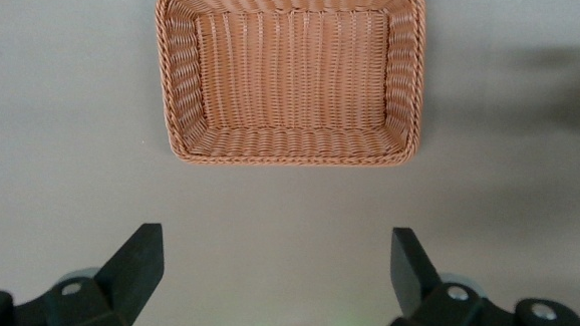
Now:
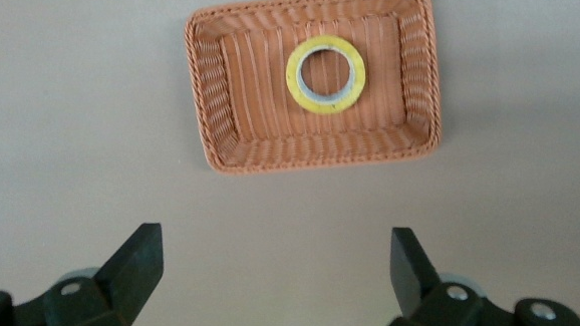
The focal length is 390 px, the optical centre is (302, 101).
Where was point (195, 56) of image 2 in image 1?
[165, 35]
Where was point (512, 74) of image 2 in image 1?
[498, 87]
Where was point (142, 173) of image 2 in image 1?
[102, 151]
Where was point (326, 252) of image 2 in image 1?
[289, 247]
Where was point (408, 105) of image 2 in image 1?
[389, 109]
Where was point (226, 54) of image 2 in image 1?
[201, 35]
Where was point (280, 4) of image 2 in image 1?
out of view
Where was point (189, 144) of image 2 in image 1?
[154, 126]
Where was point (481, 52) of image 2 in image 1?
[470, 60]
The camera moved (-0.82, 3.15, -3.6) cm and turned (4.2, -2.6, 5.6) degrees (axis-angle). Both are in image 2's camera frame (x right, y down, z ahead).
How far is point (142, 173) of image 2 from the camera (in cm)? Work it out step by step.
Same point in image 1: (102, 151)
Lens distortion: small
With the camera's turn undone = (102, 151) rotated by (-4.2, 2.6, -5.6) degrees = (128, 197)
Disparity in y = 197 - 173 = 24 px
Pixels from centre = 197 - 101 = 96 px
Depth = (focal length * move down - pixels from centre * move ahead) / disparity = (390 * 3.15 - 96 * (-3.6)) / 24 = (1228.5 - (-345.6)) / 24 = 1574.1 / 24 = 65.6 cm
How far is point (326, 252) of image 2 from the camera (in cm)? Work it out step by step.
Same point in image 1: (289, 247)
Lens distortion: small
With the camera's turn undone = (289, 247) rotated by (-4.2, 2.6, -5.6) degrees = (323, 280)
Disparity in y = 280 - 252 = 28 px
Pixels from centre = 280 - 101 = 179 px
Depth = (focal length * move down - pixels from centre * move ahead) / disparity = (390 * 3.15 - 179 * (-3.6)) / 28 = (1228.5 - (-644.4)) / 28 = 1872.9 / 28 = 66.9 cm
